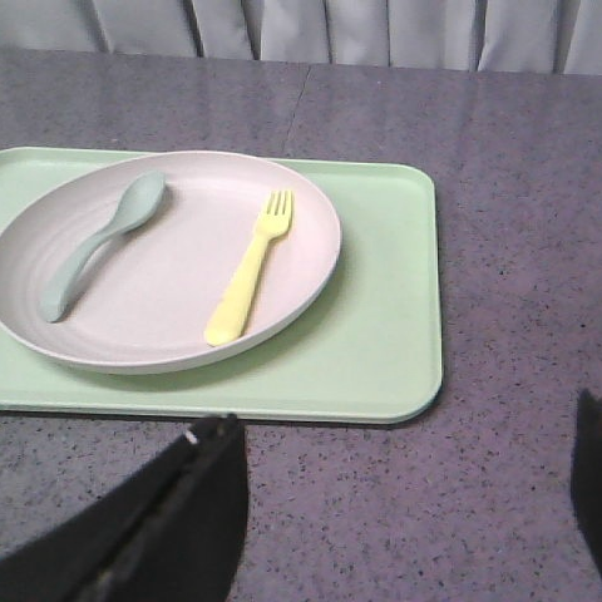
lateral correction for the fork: left
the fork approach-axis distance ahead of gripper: 26.2 centimetres
